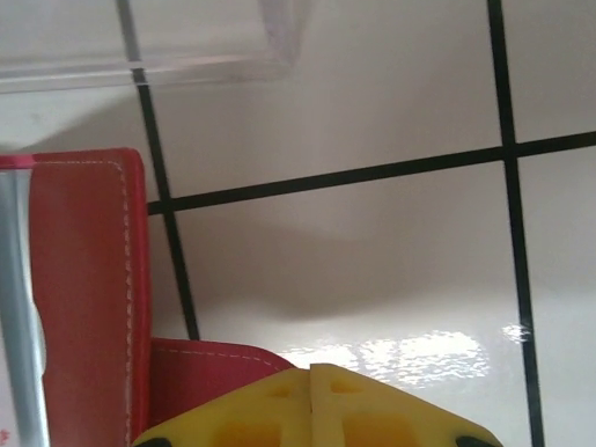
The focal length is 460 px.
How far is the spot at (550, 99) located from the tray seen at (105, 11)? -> 12.6 centimetres
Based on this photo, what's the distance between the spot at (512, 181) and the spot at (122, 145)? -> 11.3 centimetres
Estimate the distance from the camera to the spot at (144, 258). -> 11.2 centimetres
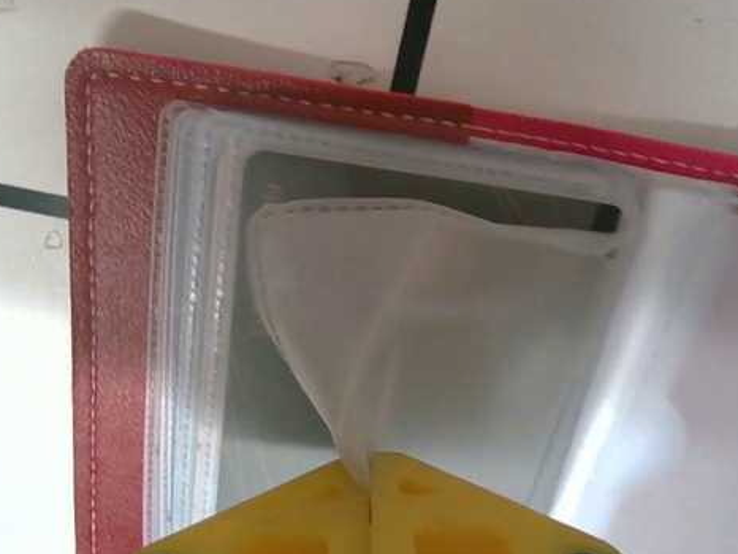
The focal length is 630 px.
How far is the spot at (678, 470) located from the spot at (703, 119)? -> 6.2 centimetres
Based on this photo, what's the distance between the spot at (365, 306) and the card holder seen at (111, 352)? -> 4.5 centimetres
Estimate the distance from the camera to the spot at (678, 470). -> 11.4 centimetres
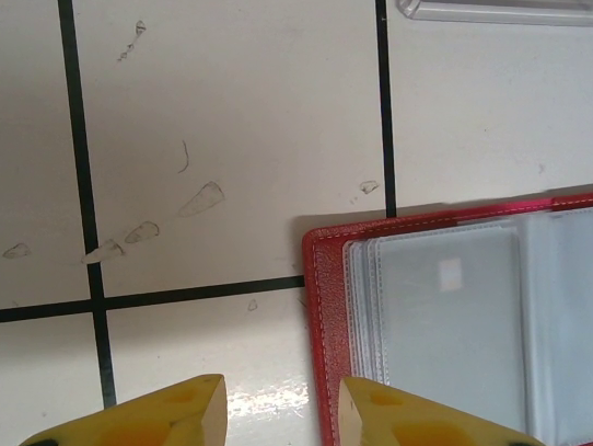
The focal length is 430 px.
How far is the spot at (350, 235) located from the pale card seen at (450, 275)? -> 3.8 centimetres
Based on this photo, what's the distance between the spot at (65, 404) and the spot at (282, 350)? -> 7.0 centimetres
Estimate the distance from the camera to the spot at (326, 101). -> 14.7 centimetres
